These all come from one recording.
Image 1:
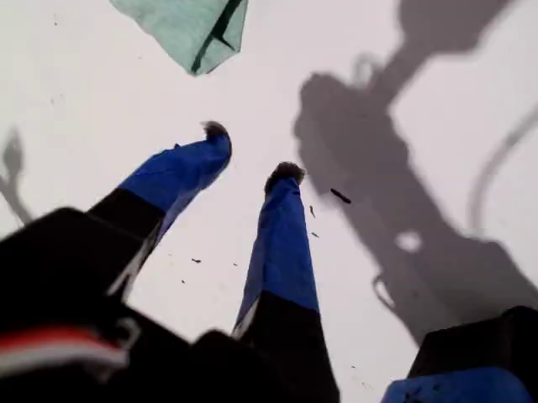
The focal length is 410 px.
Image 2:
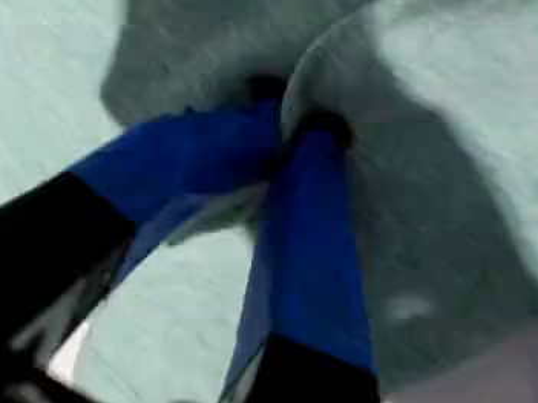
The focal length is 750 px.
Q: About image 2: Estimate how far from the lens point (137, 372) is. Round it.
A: Around 9 inches.
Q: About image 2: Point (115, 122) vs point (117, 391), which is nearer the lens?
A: Point (115, 122).
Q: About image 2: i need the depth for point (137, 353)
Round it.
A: Around 8 inches.
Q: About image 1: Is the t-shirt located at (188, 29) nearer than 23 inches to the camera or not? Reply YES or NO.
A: YES.
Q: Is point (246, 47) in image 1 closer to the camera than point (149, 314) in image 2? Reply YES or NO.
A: NO.
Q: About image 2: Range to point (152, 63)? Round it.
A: Around 6 inches.
